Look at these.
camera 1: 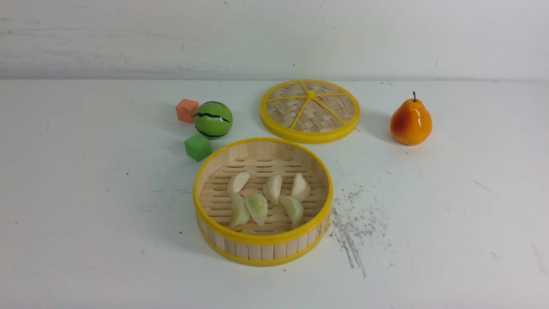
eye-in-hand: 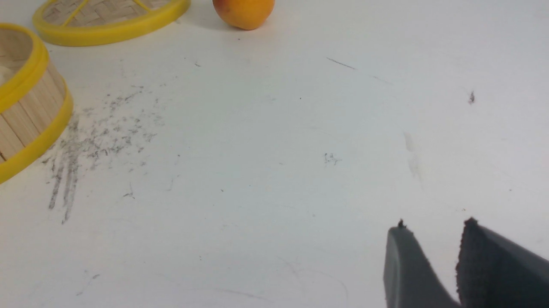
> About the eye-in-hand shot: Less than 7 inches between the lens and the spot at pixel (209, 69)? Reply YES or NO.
NO.
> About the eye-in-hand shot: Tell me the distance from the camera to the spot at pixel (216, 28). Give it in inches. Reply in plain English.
The distance from the camera to the spot at pixel (216, 28) comes out to 20.3 inches.
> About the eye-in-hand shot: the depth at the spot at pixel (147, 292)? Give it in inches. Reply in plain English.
Measured from the camera, the spot at pixel (147, 292) is 9.8 inches away.
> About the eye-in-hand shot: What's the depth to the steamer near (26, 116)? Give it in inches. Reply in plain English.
Judging by eye, the steamer near (26, 116) is 13.0 inches from the camera.
